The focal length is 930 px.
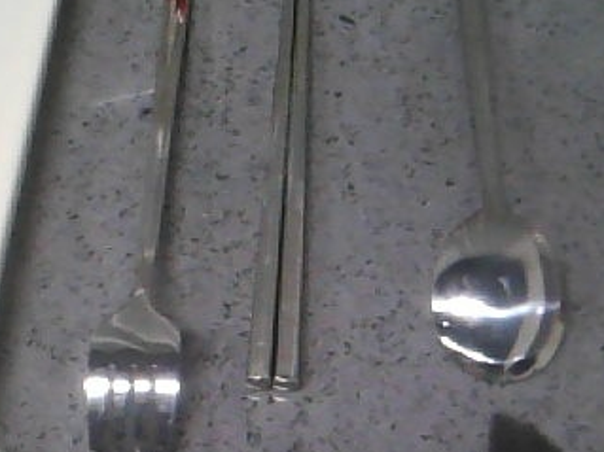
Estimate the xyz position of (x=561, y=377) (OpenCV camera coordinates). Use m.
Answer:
(0.070, 0.041, 0.254)

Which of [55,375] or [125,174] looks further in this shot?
[125,174]

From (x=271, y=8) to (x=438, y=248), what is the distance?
10.8 cm

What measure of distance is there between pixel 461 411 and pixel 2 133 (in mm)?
163

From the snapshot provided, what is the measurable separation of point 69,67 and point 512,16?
15.0 cm

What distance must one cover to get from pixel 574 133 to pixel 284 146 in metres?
0.091

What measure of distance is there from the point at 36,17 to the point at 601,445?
0.731 ft

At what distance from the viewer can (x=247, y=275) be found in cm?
26.9

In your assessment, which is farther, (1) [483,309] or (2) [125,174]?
(2) [125,174]

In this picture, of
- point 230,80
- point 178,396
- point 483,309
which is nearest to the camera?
point 178,396

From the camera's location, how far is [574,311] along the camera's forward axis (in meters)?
0.265

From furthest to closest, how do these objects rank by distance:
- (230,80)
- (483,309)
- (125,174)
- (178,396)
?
(230,80) → (125,174) → (483,309) → (178,396)

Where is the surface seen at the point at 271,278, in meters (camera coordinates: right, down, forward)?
(-0.009, 0.015, 0.266)

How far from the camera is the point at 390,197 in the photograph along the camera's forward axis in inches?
11.19

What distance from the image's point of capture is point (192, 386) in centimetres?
25.0

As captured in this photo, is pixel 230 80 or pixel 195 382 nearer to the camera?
pixel 195 382

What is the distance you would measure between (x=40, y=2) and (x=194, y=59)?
59 millimetres

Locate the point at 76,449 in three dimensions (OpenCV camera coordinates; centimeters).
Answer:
(-5.9, 5.9, 24.0)

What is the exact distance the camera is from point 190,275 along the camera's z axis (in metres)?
0.268

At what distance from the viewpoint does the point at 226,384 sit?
25.1 centimetres

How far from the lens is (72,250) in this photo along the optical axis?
0.271 m

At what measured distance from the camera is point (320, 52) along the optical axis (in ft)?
1.035

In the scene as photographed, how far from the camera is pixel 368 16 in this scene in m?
0.324
